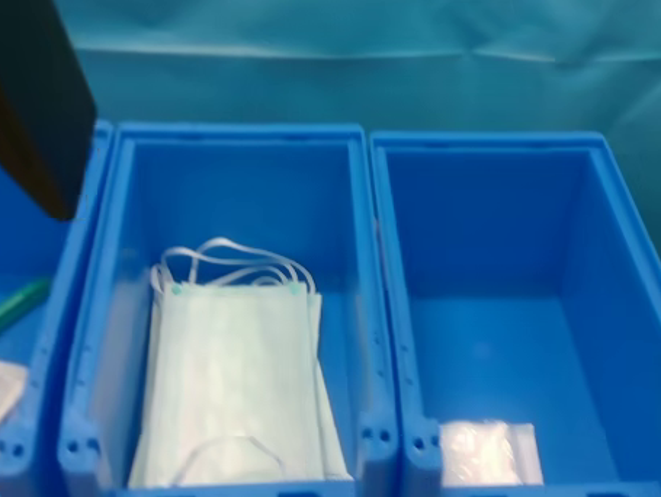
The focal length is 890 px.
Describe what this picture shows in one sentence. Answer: Blue plastic bins stand side by side in front of a teal sheet, with a stack of face masks in the middle one, a small clear packet in the right one, and part of a green object in the left one.
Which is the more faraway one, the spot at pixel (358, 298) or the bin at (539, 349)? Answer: The bin at (539, 349)
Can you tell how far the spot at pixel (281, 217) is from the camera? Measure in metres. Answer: 0.594 m
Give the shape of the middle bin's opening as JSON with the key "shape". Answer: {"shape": "rectangular"}
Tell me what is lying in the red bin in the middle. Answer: The middle bin is blue, not red, and it holds a stack of pale face masks with white ear loops.
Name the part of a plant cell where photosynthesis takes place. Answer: The chloroplast
